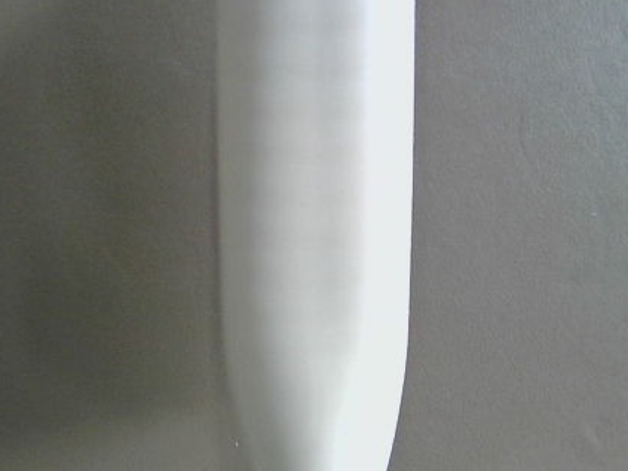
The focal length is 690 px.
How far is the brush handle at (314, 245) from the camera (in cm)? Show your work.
Real size ≈ 3.0 cm
Endpoints: (221, 245), (409, 245)
Size in pixels = 409 - 221 = 188 px
Depth = focal length × real size / size in pixels = 690 × 3.0 / 188 = 11.0 cm
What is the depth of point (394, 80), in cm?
10.8
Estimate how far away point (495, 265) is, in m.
0.213
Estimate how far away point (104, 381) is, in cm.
21.6
